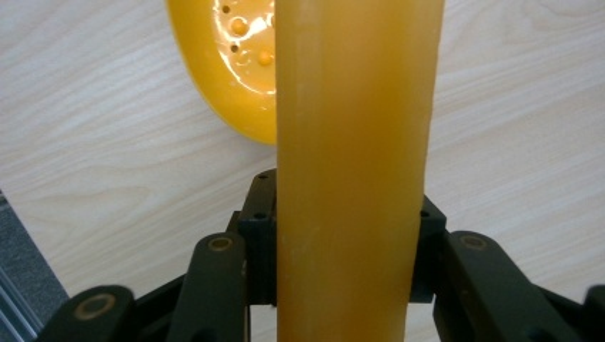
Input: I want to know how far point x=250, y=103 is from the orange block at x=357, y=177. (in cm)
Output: 12.0 cm or so.
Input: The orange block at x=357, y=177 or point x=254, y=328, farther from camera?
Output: The more distant is point x=254, y=328.
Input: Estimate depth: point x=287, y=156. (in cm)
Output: 6.6 cm from the camera.
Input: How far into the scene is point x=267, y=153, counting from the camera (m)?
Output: It's about 0.211 m away.
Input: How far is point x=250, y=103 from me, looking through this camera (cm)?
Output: Close to 16.8 cm.
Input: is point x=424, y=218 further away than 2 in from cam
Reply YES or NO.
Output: YES
